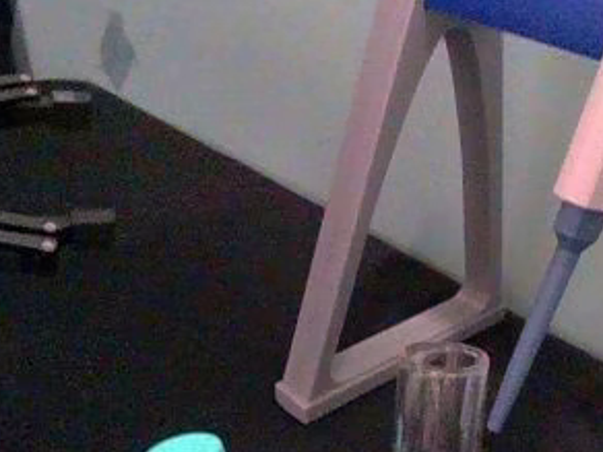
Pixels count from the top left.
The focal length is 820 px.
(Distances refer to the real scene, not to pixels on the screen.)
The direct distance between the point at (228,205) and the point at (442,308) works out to 0.215 m.
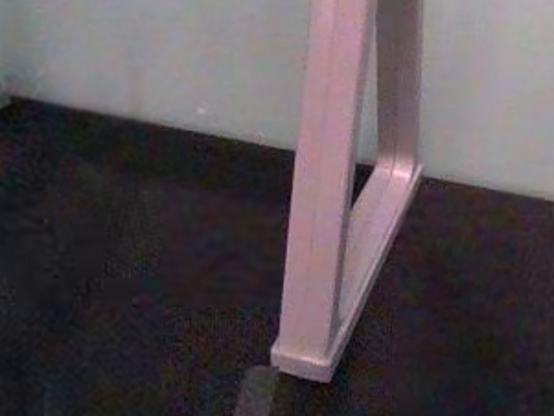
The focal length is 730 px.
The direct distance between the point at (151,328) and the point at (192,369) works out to 0.031 m.
